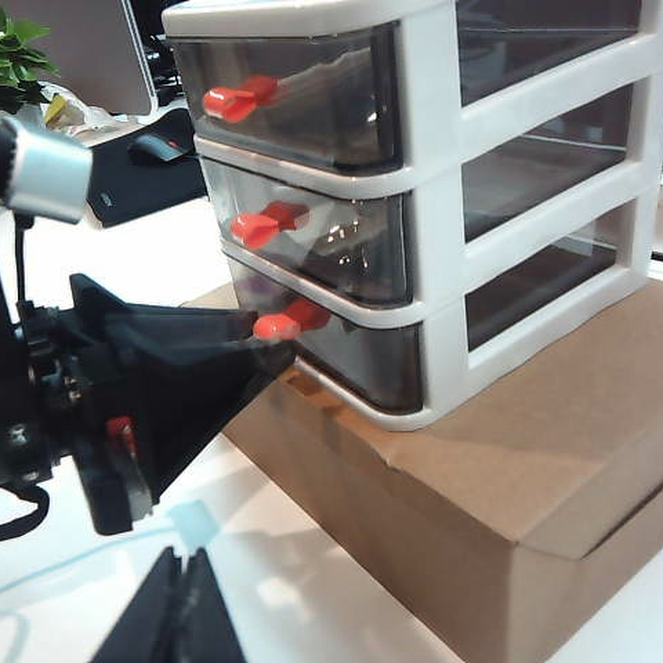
Q1. Forward gap along the gripper's pointing direction between gripper tips and the red handle at (x=229, y=104)?
A. 33 cm
B. 10 cm
C. 18 cm
A1. C

